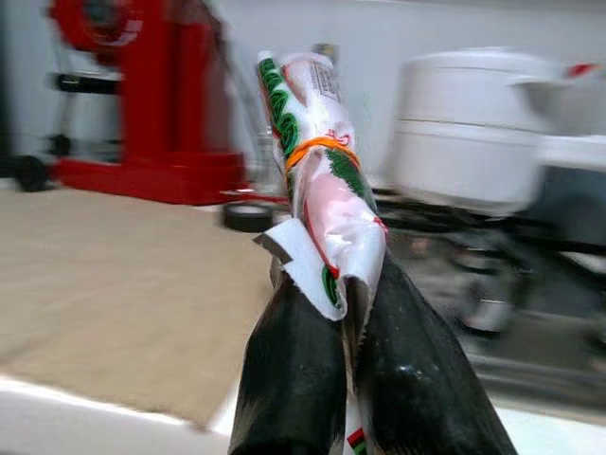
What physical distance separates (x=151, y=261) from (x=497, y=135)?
0.36 m

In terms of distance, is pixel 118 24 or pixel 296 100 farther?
pixel 118 24

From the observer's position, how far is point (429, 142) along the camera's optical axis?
1.447 ft

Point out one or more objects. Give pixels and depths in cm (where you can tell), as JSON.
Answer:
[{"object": "rolled packet", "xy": [322, 191], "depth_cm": 8.8}, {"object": "orange rubber band", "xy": [299, 152]}]

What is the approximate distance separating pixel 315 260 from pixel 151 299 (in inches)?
7.39

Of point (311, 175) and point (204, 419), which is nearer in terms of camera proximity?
point (311, 175)

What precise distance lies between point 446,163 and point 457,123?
4.4 cm

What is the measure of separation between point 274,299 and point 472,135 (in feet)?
1.35

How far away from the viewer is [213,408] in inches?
6.06

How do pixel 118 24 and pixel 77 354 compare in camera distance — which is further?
pixel 118 24

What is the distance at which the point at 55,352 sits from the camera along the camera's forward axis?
0.17 meters

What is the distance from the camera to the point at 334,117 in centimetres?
12.5

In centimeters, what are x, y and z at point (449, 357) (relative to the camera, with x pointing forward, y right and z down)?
(6.0, 2.3, 2.1)

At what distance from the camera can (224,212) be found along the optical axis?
0.41m

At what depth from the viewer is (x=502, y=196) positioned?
42.2 cm

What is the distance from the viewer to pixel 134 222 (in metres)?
0.38

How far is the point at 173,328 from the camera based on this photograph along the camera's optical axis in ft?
0.66

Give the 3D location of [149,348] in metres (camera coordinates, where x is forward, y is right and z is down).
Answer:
(0.183, -0.073, 0.060)
